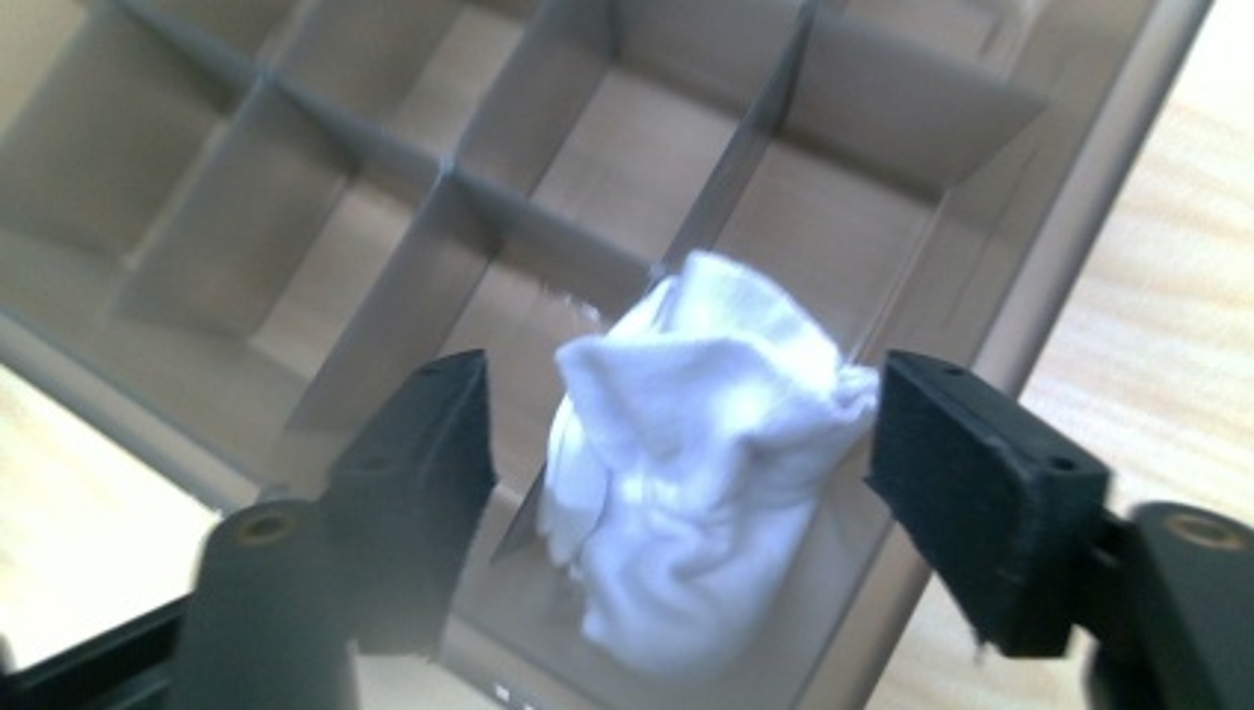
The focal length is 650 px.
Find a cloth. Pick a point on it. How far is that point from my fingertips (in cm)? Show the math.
Where the fingertips would meet: pixel (676, 392), depth: about 11.2 cm
Cloth: pixel (717, 409), depth: about 12.0 cm
Forward = object depth - fingertip depth = 12.0 - 11.2 = 0.8 cm
Right of the fingertips: about 0.8 cm
Down from the fingertips: about 0.4 cm
Straight-line distance = sqrt(forward^2 + right^2 + down^2) = sqrt(0.8^2 + 0.8^2 + 0.4^2) = 1.2 cm
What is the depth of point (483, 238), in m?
0.19
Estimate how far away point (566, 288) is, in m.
0.20
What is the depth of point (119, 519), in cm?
20.2
